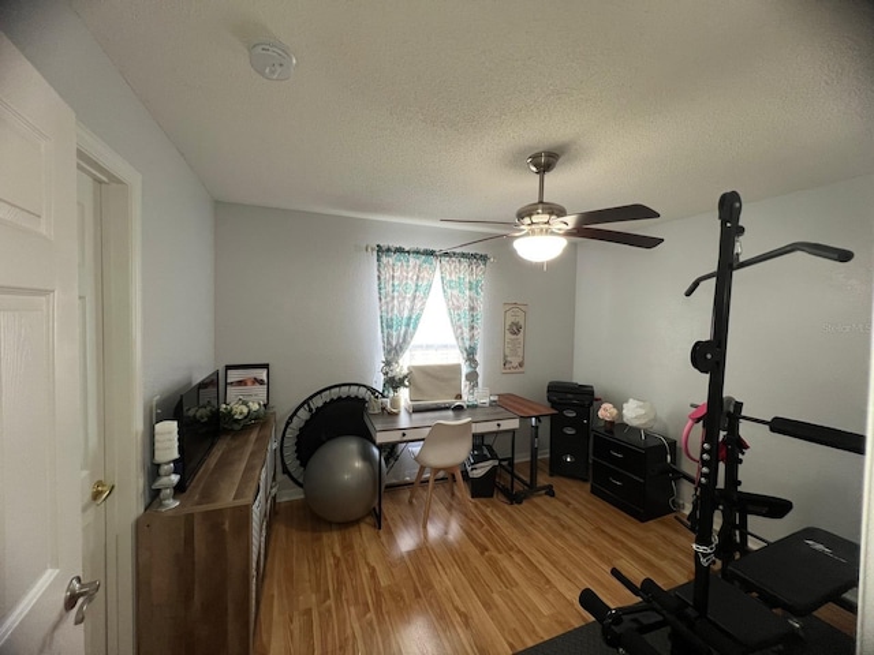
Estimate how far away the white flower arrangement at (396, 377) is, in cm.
305.1
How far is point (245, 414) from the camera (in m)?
2.335
